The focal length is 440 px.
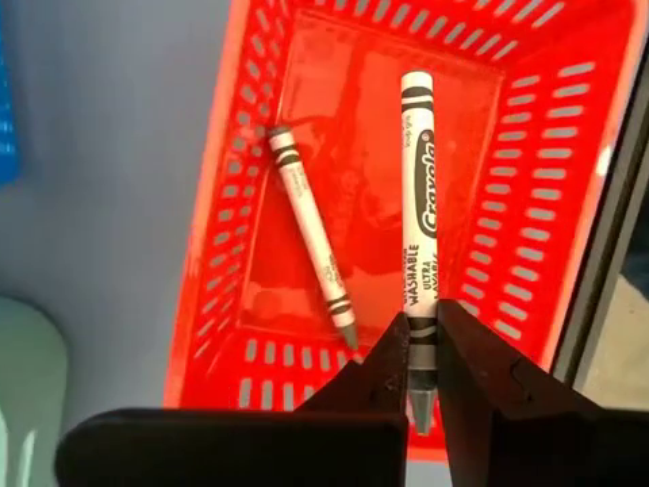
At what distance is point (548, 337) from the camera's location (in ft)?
0.439

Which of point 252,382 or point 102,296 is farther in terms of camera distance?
point 102,296

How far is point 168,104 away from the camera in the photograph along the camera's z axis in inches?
6.45

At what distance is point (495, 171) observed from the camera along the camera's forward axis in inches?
6.74

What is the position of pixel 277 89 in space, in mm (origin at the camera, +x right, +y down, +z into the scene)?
(-17, -56, 161)

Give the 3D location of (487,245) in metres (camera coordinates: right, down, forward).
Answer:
(0.065, 0.001, 0.169)

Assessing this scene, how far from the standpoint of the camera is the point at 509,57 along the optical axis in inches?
6.34

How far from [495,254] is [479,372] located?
0.106 metres

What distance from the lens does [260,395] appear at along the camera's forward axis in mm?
144

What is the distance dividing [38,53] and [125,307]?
93 mm

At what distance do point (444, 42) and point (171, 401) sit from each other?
15.1cm

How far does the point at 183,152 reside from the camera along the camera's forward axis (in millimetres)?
167

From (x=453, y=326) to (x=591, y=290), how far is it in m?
0.152

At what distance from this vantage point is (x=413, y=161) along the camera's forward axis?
0.322 feet

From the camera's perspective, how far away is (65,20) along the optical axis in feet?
0.511

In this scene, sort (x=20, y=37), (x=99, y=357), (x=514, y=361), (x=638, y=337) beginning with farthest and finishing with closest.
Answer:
(x=638, y=337), (x=99, y=357), (x=20, y=37), (x=514, y=361)

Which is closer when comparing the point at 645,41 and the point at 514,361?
the point at 514,361

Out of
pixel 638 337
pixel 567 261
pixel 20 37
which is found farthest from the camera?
pixel 638 337

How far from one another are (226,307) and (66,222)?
68mm

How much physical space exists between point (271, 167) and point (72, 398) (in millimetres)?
118

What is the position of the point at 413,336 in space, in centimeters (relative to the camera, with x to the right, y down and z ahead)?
(1.9, 1.9, 9.0)

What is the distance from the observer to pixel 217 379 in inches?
5.68

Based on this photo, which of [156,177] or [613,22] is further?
[156,177]
